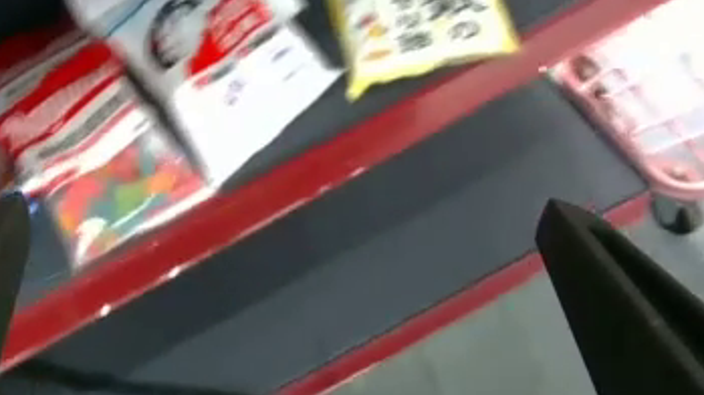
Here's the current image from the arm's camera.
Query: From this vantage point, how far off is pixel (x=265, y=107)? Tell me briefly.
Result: 54.2 cm, roughly.
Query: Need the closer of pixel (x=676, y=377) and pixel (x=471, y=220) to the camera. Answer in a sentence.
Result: The closer one is pixel (x=676, y=377).
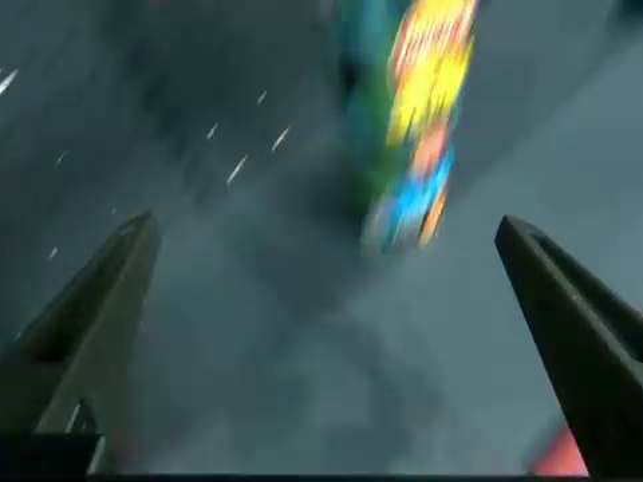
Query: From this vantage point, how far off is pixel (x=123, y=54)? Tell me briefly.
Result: 26.6 cm, roughly.
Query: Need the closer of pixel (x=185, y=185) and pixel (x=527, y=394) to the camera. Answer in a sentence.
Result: The closer one is pixel (x=527, y=394).
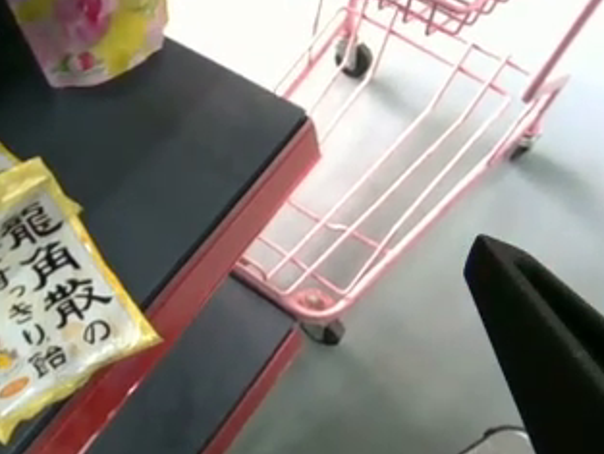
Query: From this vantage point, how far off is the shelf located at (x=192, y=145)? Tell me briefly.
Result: 56.8 cm, roughly.
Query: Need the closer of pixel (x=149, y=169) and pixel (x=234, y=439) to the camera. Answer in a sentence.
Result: The closer one is pixel (x=149, y=169).
